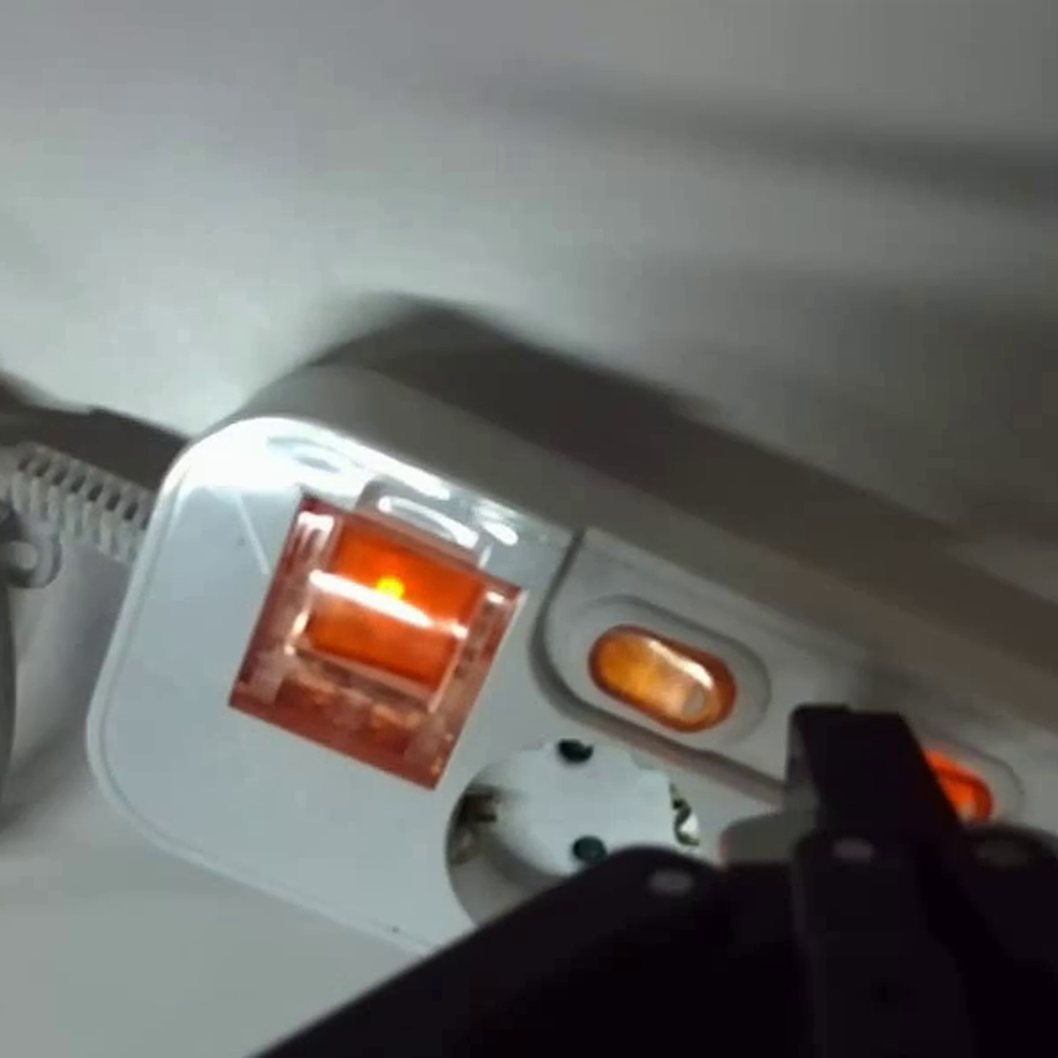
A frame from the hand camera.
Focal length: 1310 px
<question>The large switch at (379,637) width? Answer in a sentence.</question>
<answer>The real-world width of the large switch at (379,637) is close to 3.3 centimetres.</answer>
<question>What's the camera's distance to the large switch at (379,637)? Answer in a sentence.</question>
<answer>The estimated depth of the large switch at (379,637) from the camera is 18.7 centimetres.</answer>
